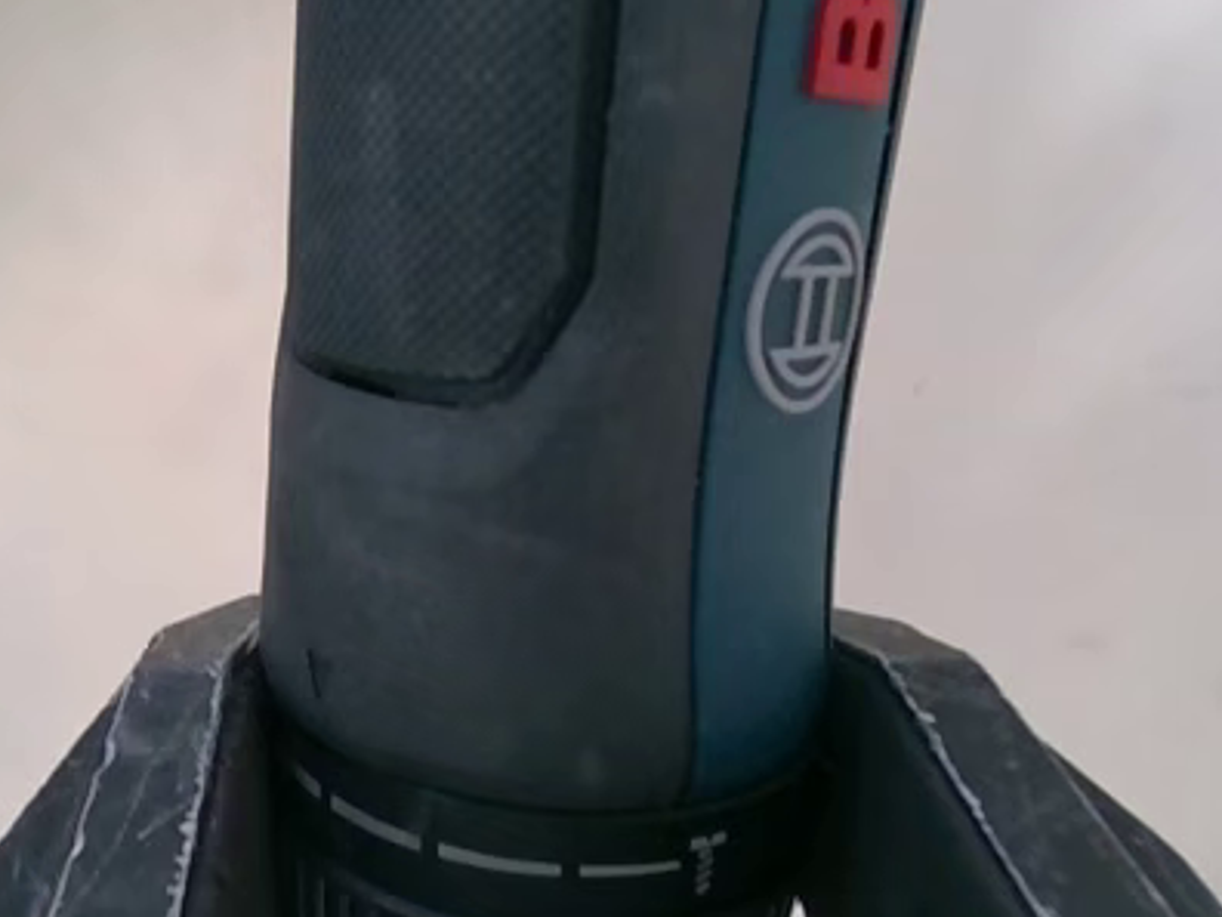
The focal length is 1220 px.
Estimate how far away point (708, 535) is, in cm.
6.7
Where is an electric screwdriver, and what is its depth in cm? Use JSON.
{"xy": [606, 29], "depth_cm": 5.9}
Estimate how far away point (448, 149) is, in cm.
6.2
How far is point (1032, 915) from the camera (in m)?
0.060
